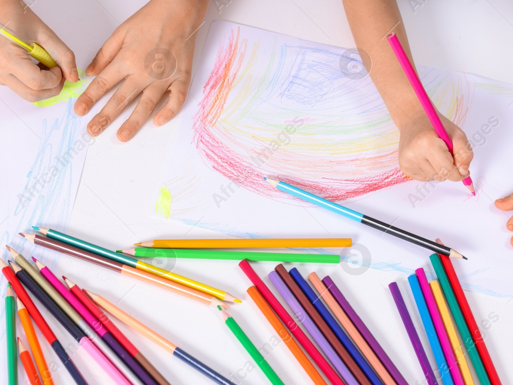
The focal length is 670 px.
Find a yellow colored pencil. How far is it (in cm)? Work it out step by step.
Pixel: (246, 243)
Edge pixels: (134, 245), (351, 241)
Size in pixels = √((351 − 134)² + (245 − 241)²) = 217 px
Actual size ≈ 17.3 cm
Distance from the camera = focal length × actual size ÷ size in pixels = 670 × 17.3 ÷ 217 = 53.4 cm
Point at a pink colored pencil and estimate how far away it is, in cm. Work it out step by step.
Pixel: (424, 99)
Edge pixels: (390, 35), (473, 194)
Size in pixels = √((473 − 390)² + (194 − 35)²) = 179 px
Actual size ≈ 14.2 cm
Distance from the camera = focal length × actual size ÷ size in pixels = 670 × 14.2 ÷ 179 = 53.2 cm
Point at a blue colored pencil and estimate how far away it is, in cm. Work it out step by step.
Pixel: (363, 219)
Edge pixels: (264, 178), (465, 259)
Size in pixels = √((465 − 264)² + (259 − 178)²) = 217 px
Actual size ≈ 17.5 cm
Distance from the camera = focal length × actual size ÷ size in pixels = 670 × 17.5 ÷ 217 = 54.0 cm
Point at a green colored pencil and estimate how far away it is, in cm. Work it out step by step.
Pixel: (233, 254)
Edge pixels: (117, 251), (338, 259)
Size in pixels = √((338 − 117)² + (259 − 251)²) = 221 px
Actual size ≈ 17.3 cm
Distance from the camera = focal length × actual size ÷ size in pixels = 670 × 17.3 ÷ 221 = 52.4 cm
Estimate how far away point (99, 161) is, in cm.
56.9
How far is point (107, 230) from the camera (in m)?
0.541
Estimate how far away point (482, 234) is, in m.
0.556
